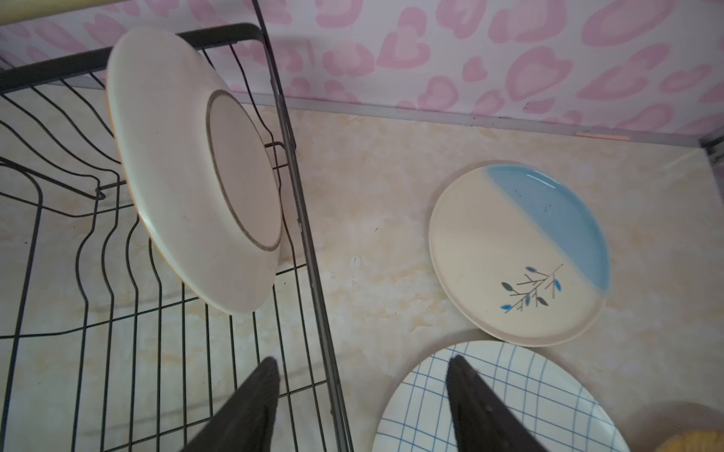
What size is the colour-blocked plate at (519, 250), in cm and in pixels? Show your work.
Physical size ≈ 20.5 cm
Edge pixels: (462, 312), (577, 197)
Size in the image = √((577 − 462)² + (312 − 197)²) = 163 px
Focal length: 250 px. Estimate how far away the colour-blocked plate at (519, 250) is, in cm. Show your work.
Distance = focal length × physical size ÷ size in the image = 250 × 20.5 ÷ 163 = 31.4 cm
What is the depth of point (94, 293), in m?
0.316
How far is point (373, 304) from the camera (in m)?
0.301
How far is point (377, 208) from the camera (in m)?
0.340
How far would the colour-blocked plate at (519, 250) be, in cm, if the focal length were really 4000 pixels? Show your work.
Distance = focal length × physical size ÷ size in the image = 4000 × 20.5 ÷ 163 = 503.1 cm
